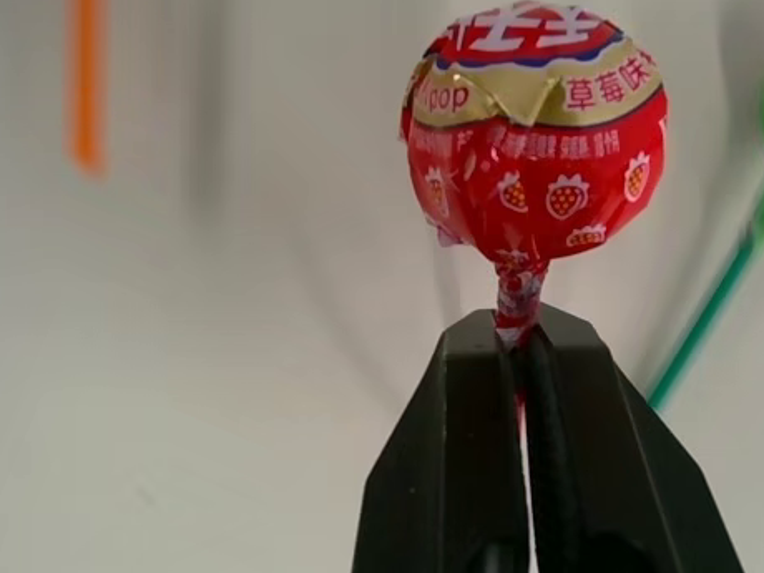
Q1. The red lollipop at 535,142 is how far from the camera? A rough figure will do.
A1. 0.07 metres

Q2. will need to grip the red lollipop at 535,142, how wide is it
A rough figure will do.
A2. 0.03 metres

